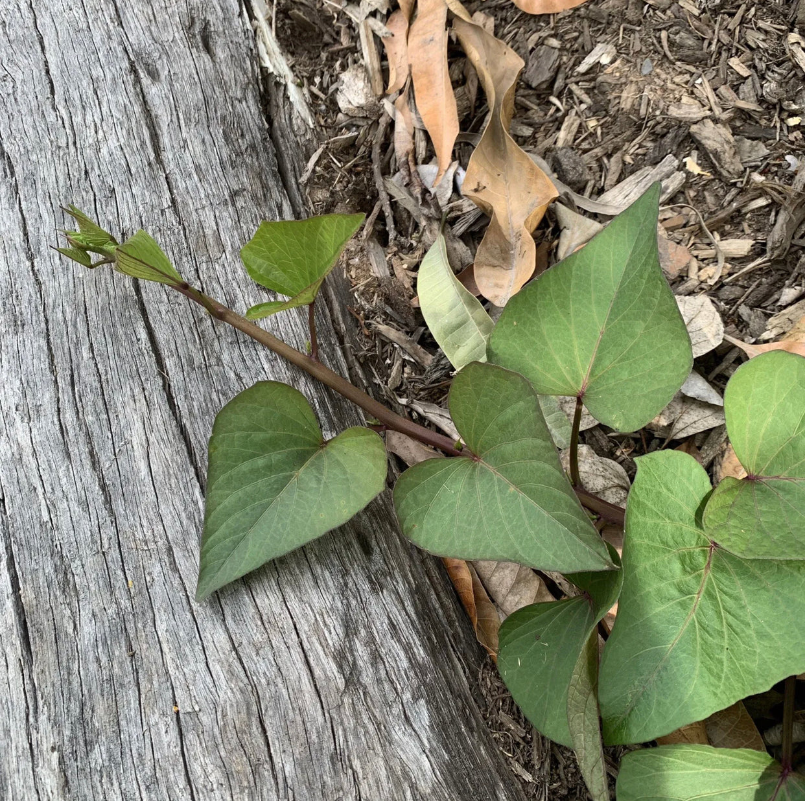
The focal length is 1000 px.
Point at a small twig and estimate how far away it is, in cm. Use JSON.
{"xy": [380, 175], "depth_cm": 52.0}
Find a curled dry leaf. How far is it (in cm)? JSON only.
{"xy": [501, 174], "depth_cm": 48.6}
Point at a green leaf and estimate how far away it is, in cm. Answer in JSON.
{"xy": [601, 326], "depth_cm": 40.0}
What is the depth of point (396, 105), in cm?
52.5
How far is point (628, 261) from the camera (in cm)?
39.1
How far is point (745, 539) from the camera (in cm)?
36.6
